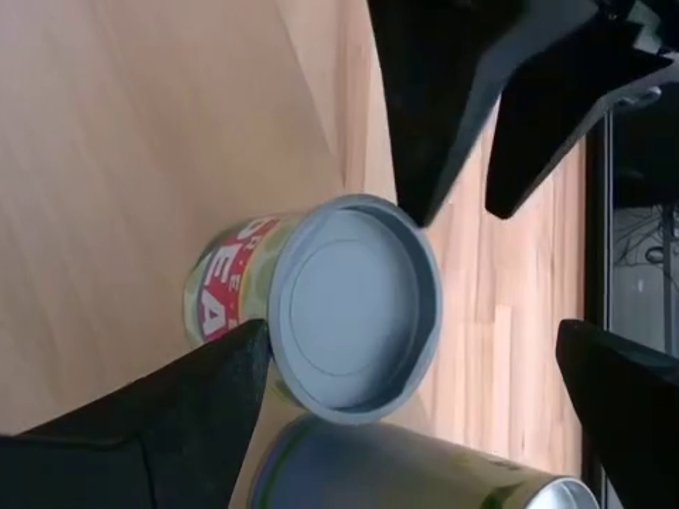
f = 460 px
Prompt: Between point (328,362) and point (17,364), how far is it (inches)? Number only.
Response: 3.2

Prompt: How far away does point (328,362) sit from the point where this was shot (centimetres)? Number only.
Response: 12.4

